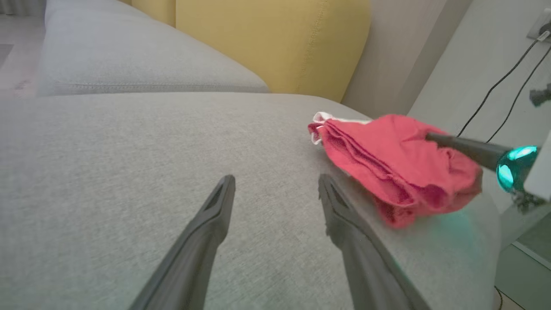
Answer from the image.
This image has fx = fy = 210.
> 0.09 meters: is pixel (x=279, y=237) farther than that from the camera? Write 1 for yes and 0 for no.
1
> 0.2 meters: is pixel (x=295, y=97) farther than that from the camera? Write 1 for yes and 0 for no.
1
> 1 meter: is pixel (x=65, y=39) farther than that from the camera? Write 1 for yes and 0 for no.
0
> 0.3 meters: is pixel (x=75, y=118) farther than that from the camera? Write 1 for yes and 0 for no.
0
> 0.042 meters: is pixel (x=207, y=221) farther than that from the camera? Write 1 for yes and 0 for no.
1
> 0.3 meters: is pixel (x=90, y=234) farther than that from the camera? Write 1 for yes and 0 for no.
0
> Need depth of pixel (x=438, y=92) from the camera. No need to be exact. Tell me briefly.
Somewhere near 0.79 meters.
